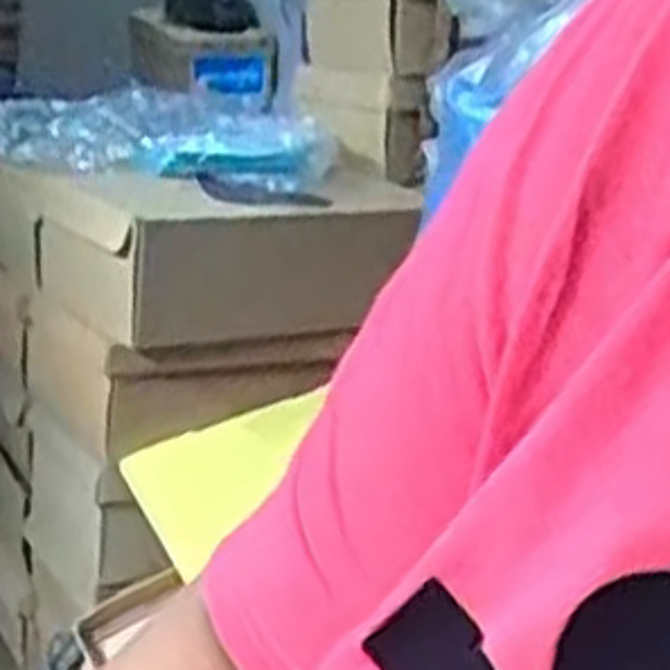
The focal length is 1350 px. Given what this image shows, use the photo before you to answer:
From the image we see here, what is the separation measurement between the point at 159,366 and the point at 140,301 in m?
0.059

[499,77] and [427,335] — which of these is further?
[499,77]

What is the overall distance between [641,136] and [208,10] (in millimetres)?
2160

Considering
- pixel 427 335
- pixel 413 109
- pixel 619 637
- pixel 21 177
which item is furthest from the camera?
pixel 413 109

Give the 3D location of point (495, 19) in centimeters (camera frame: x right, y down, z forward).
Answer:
(13.5, -26.7, 118.3)

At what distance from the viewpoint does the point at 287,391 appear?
1.117 metres

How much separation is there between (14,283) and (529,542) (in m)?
1.037

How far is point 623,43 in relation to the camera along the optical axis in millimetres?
245

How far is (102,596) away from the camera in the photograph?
3.598 ft

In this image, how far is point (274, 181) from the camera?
45.97 inches

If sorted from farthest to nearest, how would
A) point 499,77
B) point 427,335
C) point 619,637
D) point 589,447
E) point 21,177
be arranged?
point 21,177
point 499,77
point 427,335
point 589,447
point 619,637

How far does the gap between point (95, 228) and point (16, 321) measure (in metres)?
0.217

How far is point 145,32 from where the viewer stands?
2.273 meters

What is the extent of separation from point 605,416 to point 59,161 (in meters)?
1.046

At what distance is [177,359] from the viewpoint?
3.485 ft

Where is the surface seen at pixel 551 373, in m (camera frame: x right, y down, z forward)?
(0.037, 0.007, 0.233)

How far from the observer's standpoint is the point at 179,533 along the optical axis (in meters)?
1.079

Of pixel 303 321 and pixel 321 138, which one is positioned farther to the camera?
pixel 321 138

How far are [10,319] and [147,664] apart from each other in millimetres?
915

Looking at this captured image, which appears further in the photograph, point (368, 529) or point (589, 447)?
point (368, 529)

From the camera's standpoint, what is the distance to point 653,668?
19.0cm

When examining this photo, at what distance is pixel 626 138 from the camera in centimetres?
23.1

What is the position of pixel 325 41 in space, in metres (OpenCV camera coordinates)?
(-0.010, -0.282, 1.328)
